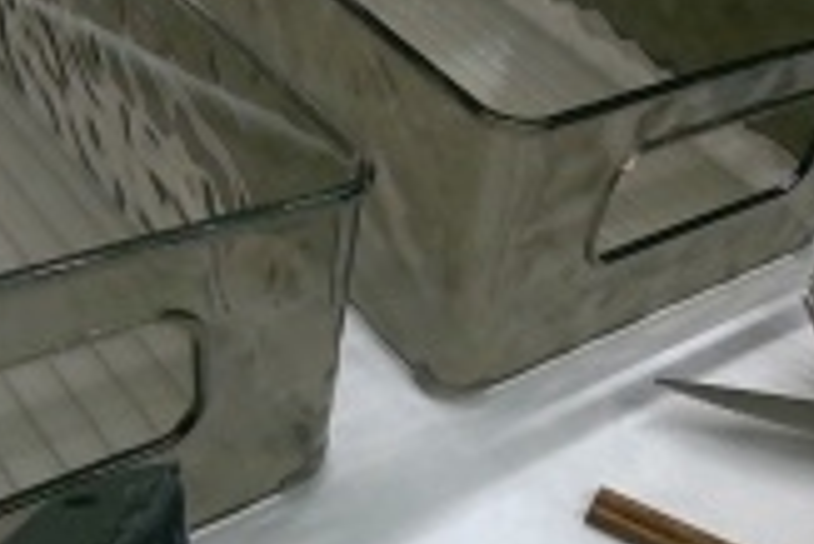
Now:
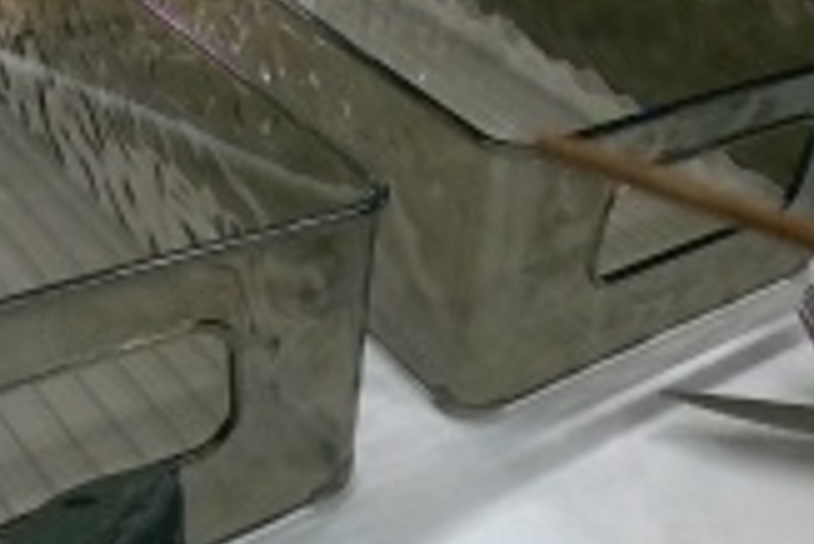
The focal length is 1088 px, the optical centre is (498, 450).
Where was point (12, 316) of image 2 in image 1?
out of view
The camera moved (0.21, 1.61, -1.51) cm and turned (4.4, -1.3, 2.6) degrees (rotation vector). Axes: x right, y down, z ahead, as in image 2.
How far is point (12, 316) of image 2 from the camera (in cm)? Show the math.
In image 1: out of view, so can't triangulate
Estimated depth ≈ 16.3 cm
